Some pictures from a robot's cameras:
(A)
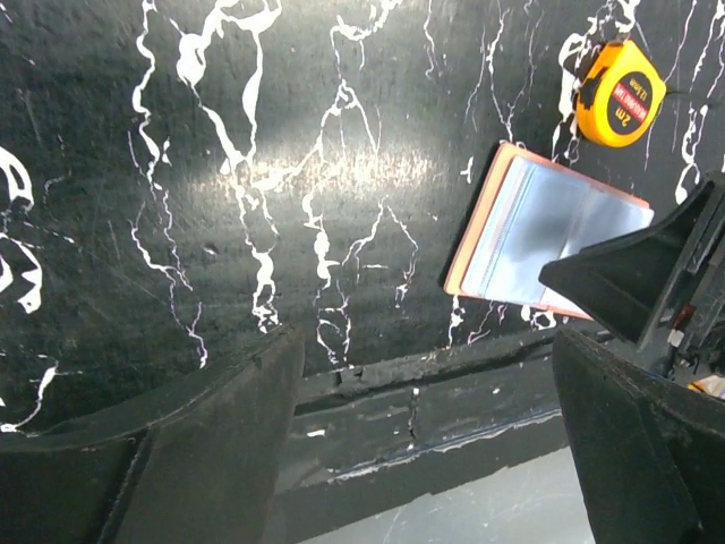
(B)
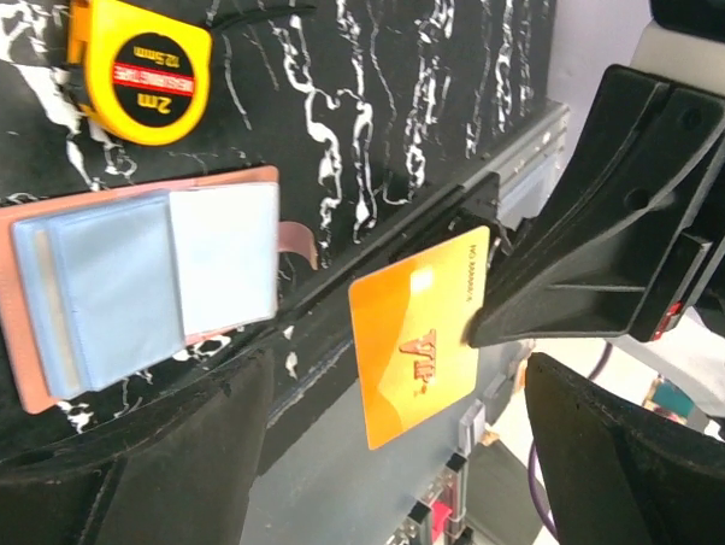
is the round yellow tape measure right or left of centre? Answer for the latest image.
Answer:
Left.
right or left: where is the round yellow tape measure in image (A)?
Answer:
Right.
